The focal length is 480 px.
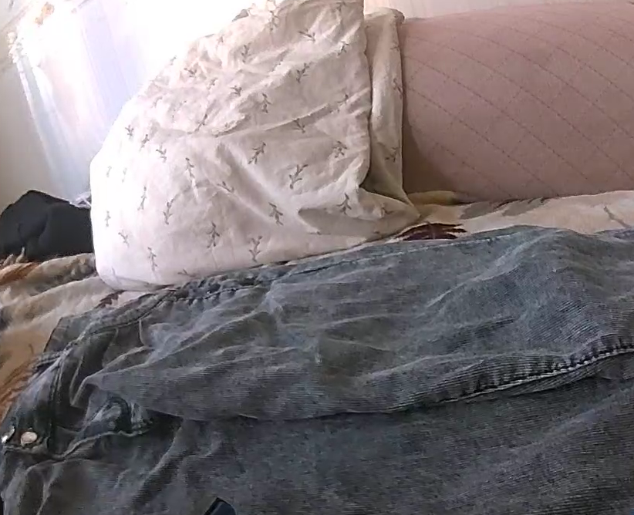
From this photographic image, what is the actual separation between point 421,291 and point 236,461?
0.169 metres

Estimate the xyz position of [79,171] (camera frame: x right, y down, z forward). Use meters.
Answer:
(-0.549, -0.220, 0.985)

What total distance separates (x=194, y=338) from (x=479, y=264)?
0.205 m

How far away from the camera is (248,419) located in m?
0.264

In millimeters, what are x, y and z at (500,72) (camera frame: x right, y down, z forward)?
(175, -202, 443)

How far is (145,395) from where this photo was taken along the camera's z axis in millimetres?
270

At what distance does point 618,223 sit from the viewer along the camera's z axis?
0.346 metres

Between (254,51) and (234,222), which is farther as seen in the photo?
(254,51)

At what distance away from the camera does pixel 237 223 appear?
0.459m

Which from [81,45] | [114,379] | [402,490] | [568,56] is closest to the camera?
[402,490]

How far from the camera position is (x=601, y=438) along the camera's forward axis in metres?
0.168

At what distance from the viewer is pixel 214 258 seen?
1.532 feet

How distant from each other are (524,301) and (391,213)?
0.646 ft

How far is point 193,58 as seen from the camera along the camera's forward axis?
55.1 centimetres

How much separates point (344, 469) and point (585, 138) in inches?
15.84

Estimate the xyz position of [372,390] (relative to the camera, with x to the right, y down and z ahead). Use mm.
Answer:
(27, 67, 234)

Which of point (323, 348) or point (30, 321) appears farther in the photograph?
point (30, 321)

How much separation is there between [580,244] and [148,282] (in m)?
0.422

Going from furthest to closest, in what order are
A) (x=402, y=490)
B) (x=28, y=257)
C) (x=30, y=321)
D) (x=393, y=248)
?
(x=28, y=257)
(x=30, y=321)
(x=393, y=248)
(x=402, y=490)

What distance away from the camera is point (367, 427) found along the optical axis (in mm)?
231

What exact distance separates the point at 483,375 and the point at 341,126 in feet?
1.018

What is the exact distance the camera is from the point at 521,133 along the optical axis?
0.441m

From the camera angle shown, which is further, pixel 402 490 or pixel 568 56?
pixel 568 56
